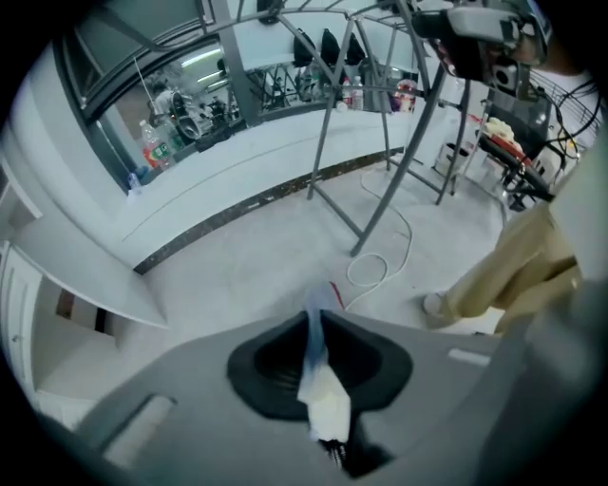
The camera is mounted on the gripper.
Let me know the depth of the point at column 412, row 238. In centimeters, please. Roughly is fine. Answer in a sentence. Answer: In this image, the depth of the point at column 412, row 238 is roughly 59 centimeters.
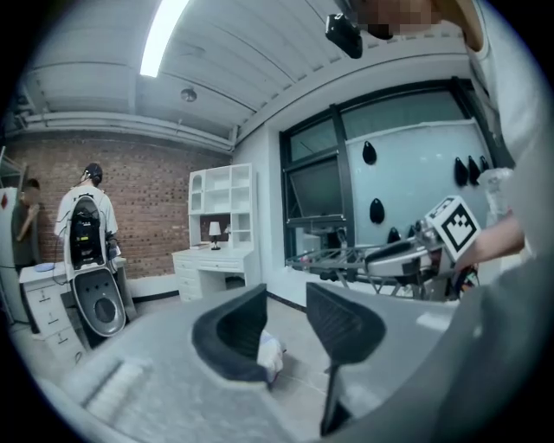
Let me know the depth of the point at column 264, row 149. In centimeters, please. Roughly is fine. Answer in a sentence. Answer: In this image, the depth of the point at column 264, row 149 is roughly 176 centimeters.
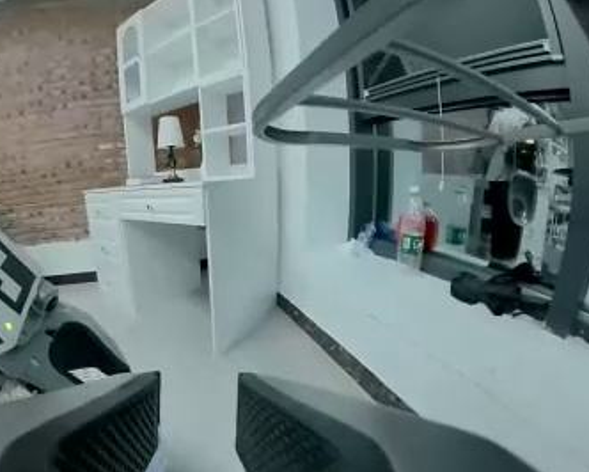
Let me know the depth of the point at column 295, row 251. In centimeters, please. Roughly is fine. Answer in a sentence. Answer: In this image, the depth of the point at column 295, row 251 is roughly 135 centimeters.
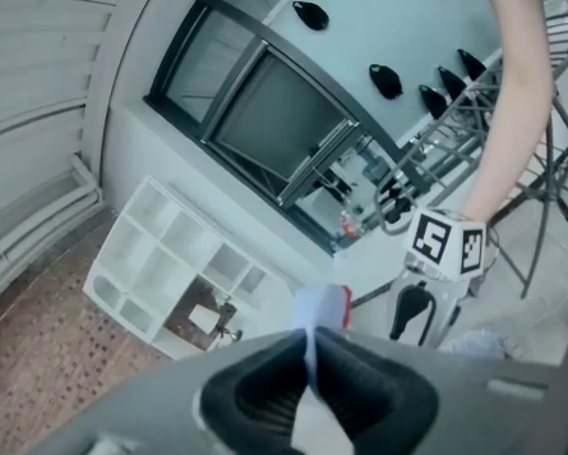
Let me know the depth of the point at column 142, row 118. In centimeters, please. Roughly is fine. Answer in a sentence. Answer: In this image, the depth of the point at column 142, row 118 is roughly 116 centimeters.
